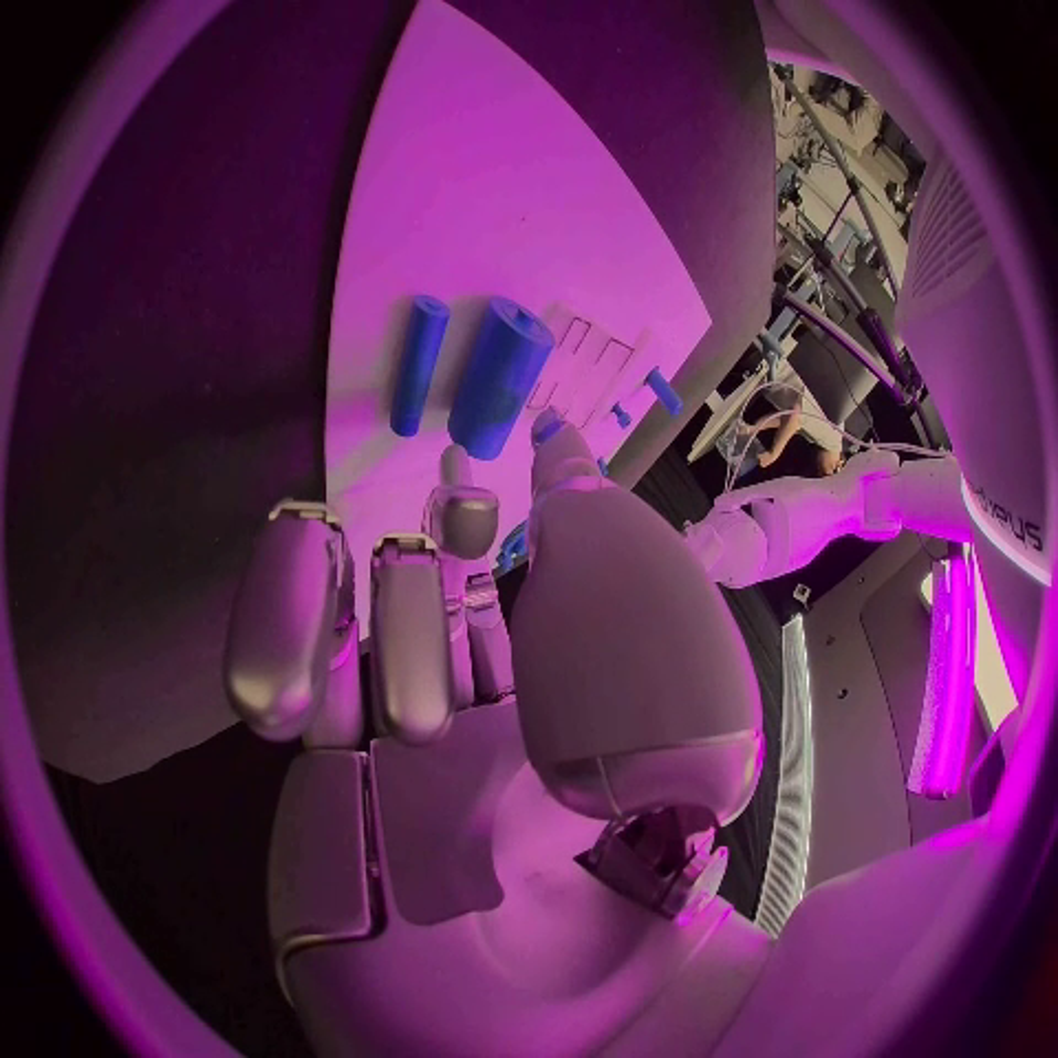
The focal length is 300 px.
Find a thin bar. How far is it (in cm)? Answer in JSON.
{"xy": [417, 366], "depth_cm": 10.5}
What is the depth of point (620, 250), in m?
0.137
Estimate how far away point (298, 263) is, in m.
0.064
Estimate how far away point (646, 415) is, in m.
0.398
